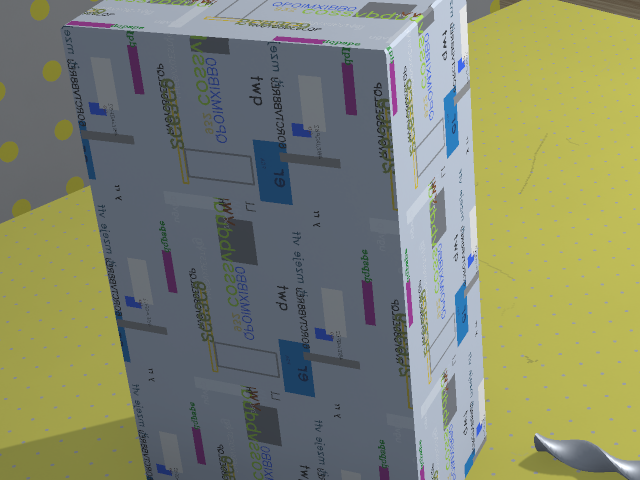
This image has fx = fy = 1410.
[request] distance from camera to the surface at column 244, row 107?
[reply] 0.374 m
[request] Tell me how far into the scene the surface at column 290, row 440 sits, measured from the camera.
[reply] 0.426 m
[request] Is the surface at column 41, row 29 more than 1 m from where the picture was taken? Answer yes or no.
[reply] No
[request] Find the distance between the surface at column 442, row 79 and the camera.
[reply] 0.387 m
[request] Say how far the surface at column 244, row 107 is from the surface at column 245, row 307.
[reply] 0.064 m
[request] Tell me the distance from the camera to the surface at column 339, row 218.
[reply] 0.378 m
